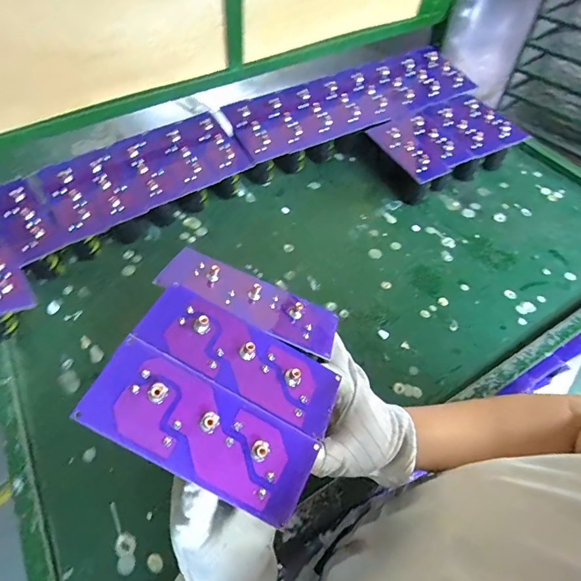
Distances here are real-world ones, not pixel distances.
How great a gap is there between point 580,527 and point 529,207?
51.5 centimetres

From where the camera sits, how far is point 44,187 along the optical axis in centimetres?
52.2

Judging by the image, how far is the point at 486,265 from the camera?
0.53 m

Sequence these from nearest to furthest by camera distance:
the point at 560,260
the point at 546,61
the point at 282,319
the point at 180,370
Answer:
the point at 180,370, the point at 282,319, the point at 560,260, the point at 546,61

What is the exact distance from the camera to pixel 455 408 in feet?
1.18

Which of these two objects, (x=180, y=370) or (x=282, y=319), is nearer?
(x=180, y=370)

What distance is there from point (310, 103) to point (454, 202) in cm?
28.0

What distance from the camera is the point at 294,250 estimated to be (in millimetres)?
539

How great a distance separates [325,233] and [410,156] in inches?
6.85

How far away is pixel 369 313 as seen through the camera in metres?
0.48

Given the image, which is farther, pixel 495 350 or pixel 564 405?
pixel 495 350

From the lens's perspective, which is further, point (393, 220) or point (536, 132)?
point (536, 132)

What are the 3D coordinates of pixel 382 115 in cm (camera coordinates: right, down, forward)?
(14.9, -28.3, 63.2)

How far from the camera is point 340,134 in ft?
1.99

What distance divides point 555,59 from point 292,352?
2.66 meters

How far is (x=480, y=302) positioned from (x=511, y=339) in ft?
0.19

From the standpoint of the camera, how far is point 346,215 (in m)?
0.58

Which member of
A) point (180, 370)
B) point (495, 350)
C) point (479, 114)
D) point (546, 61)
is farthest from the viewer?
point (546, 61)

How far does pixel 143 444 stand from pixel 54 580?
21.7 centimetres

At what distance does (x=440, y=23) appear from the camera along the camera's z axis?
70.5cm

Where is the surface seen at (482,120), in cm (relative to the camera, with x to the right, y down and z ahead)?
(31.0, -27.4, 62.8)

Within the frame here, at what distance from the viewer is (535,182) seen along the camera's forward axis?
2.055ft

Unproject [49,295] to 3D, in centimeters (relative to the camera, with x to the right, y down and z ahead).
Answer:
(-31.0, 0.6, 50.1)
